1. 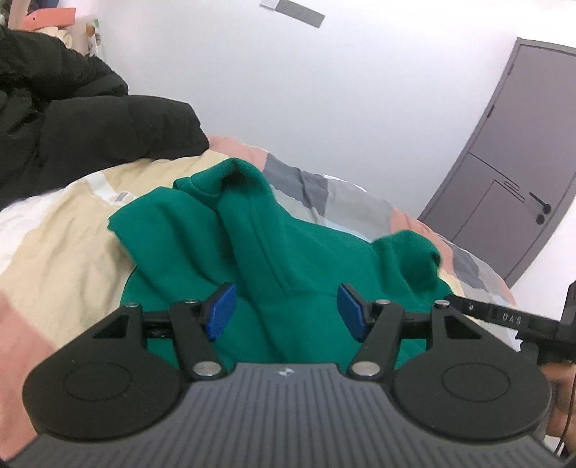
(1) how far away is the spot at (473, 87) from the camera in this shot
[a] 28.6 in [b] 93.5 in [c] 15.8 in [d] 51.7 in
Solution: d
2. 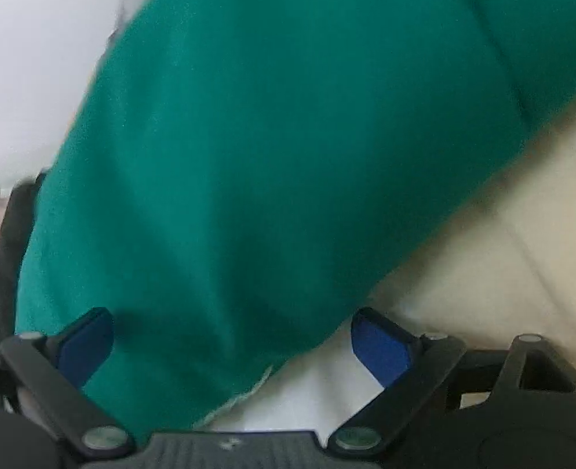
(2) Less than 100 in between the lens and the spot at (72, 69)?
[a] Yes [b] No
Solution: a
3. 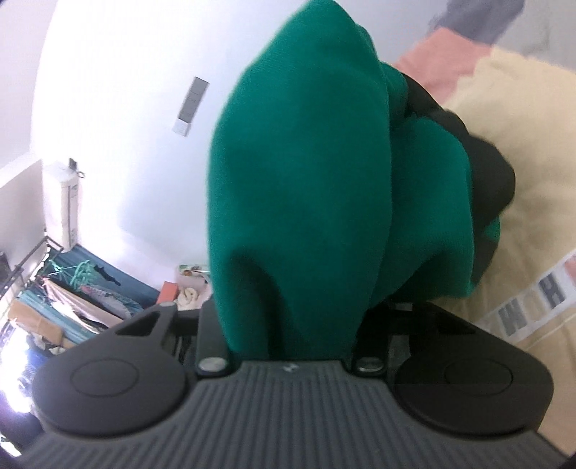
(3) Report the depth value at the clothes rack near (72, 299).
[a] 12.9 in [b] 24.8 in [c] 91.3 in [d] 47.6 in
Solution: d
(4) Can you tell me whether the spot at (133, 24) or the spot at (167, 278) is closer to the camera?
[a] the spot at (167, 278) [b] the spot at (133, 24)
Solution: b
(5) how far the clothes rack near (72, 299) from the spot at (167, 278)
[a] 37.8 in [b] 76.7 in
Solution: a
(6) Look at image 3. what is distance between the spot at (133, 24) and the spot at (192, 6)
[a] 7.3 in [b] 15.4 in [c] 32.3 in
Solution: b
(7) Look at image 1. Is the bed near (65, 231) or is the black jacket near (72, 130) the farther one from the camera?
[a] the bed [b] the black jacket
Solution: b
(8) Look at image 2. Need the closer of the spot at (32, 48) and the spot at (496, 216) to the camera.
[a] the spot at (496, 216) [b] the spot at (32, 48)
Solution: a
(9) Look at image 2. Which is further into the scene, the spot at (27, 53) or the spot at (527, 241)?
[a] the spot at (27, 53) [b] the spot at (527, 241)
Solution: a
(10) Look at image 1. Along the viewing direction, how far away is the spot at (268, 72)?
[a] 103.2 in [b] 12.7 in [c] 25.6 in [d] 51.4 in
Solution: d
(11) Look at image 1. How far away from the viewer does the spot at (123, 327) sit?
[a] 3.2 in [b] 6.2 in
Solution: a
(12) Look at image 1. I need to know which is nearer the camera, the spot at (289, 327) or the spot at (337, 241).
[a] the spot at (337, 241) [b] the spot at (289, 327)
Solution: b
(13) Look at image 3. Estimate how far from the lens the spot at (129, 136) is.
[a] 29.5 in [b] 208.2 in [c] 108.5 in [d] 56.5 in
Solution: d
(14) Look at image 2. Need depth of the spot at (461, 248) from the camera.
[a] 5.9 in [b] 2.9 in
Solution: a
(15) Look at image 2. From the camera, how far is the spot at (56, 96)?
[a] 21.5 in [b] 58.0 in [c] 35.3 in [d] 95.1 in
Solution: b
